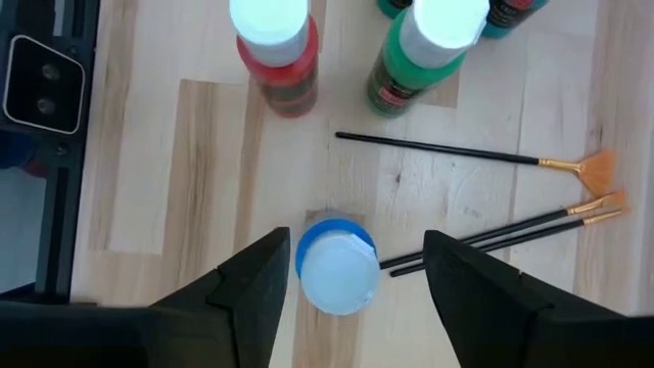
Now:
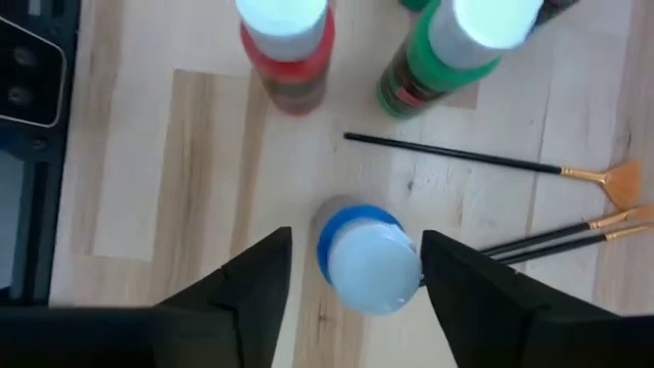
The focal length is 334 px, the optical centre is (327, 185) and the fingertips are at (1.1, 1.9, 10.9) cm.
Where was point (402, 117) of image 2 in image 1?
[388, 115]
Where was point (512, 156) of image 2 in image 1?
[492, 149]
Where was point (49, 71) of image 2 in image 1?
[71, 84]
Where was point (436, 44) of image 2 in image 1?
[405, 47]
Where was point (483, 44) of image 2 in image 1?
[442, 45]
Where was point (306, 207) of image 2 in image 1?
[301, 203]
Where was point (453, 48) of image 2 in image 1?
[418, 50]
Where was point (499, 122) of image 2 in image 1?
[478, 118]
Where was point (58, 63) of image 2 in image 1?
[79, 78]
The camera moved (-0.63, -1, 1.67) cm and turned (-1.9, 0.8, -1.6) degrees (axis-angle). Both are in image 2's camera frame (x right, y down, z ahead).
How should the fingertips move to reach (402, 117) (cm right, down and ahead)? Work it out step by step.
In image 1: (388, 115)
Lens distortion: small
Corrected for the turn = (388, 115) rotated by (1.9, -0.8, 1.6) degrees = (386, 105)
Disparity in x = 386 - 402 = -16 px
Pixels from centre = 386 - 327 = 59 px
Depth = (focal length * move right - pixels from centre * move ahead) / disparity = (334 * (-0.63) - 59 * 1.67) / (-16) = (-210.42 - 98.53) / (-16) = -308.95 / (-16) = 19.3 cm
Right of the camera = (x - centre x) * depth / focal length = (402 - 327) * 19.3 / 334 = 4.3 cm
Down from the camera = (y - centre y) * depth / focal length = (117 - 185) * 19.3 / 334 = -3.9 cm
From the fingertips = (right, down, depth) - fingertips = (4.3, -3.9, 19.3) - (1.1, 1.9, 10.9) = (3.2, -5.8, 8.4) cm
Is that point where the fingertips would close? no
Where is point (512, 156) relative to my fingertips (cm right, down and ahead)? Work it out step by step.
In image 1: (492, 149)
Lens distortion: small
Corrected for the turn = (492, 149) rotated by (1.9, -0.8, 1.6) degrees = (488, 143)
Disparity in x = 488 - 512 = -24 px
Pixels from centre = 488 - 327 = 161 px
Depth = (focal length * move right - pixels from centre * move ahead) / disparity = (334 * (-0.63) - 161 * 1.67) / (-24) = (-210.42 - 268.87) / (-24) = -479.29 / (-24) = 20.0 cm
Right of the camera = (x - centre x) * depth / focal length = (512 - 327) * 20.0 / 334 = 11.1 cm
Down from the camera = (y - centre y) * depth / focal length = (156 - 185) * 20.0 / 334 = -1.7 cm
From the fingertips = (right, down, depth) - fingertips = (11.1, -1.7, 20.0) - (1.1, 1.9, 10.9) = (10.0, -3.6, 9.1) cm
Is that point where the fingertips would close? no
